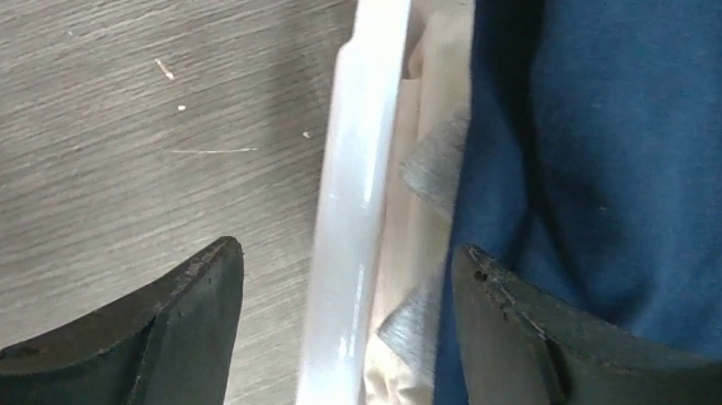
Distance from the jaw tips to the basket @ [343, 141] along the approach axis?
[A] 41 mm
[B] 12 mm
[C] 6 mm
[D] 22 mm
[D] 22 mm
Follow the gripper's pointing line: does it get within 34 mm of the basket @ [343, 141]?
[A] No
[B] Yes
[B] Yes
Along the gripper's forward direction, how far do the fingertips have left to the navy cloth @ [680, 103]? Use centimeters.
1.2 cm
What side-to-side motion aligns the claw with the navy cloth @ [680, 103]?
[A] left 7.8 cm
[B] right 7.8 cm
[B] right 7.8 cm
